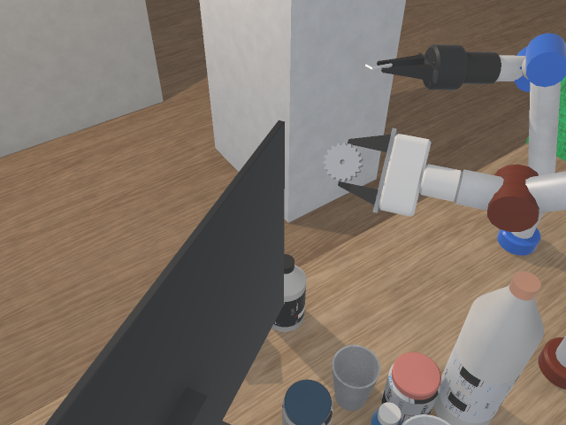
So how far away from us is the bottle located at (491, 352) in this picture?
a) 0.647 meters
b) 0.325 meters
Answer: a) 0.647 meters
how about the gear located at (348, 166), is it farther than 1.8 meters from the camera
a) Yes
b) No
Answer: b) No
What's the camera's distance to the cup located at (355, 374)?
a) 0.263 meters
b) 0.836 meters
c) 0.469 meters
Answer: b) 0.836 meters
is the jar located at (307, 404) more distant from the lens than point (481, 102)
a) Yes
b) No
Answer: b) No
